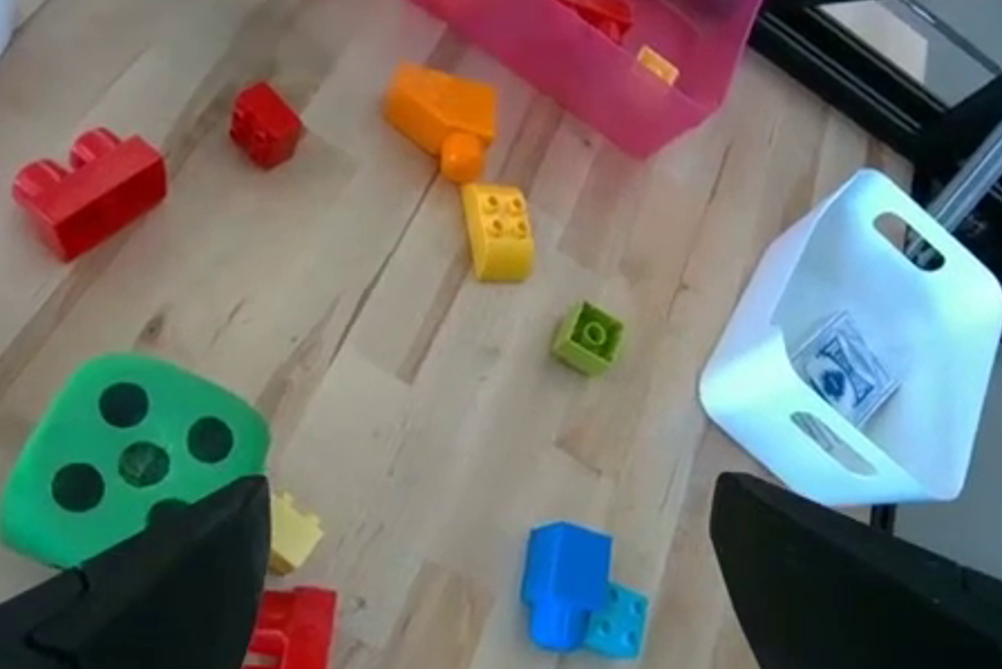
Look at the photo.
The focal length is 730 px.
Q1. Consider two statements: the blue brick @ (618, 623) is to the right of the green die @ (146, 437), and the blue brick @ (618, 623) is to the left of the green die @ (146, 437). Which statement holds, the second claim or the first claim?
1) the first claim 2) the second claim
A1. 1)

Q2. Suppose the green die @ (146, 437) gets packed so it sits right over the blue brick @ (618, 623). In the photo, does the green die @ (146, 437) move left or right?
1) left 2) right
A2. 2)

